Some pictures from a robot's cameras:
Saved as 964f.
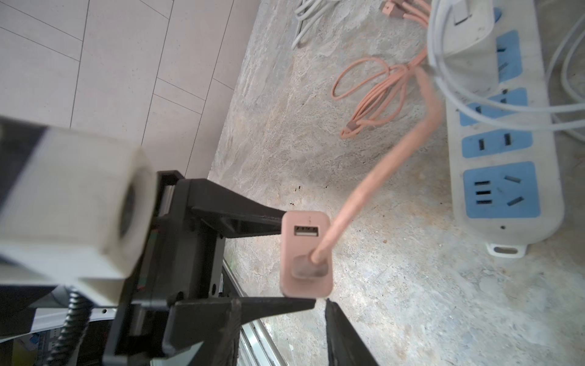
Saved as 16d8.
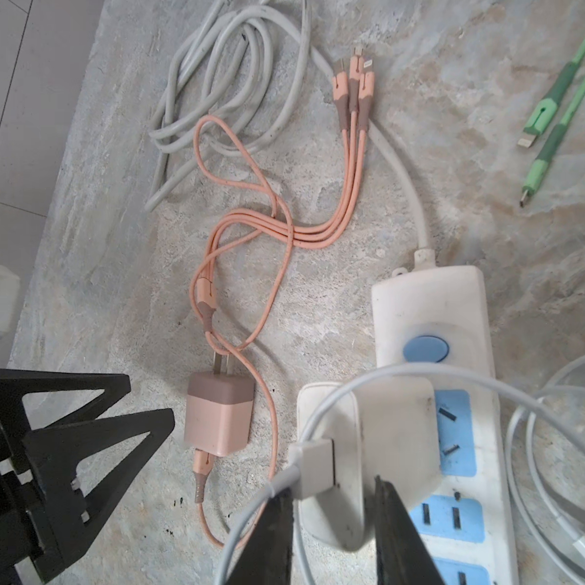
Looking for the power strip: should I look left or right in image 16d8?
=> Right.
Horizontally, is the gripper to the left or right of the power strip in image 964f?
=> Left.
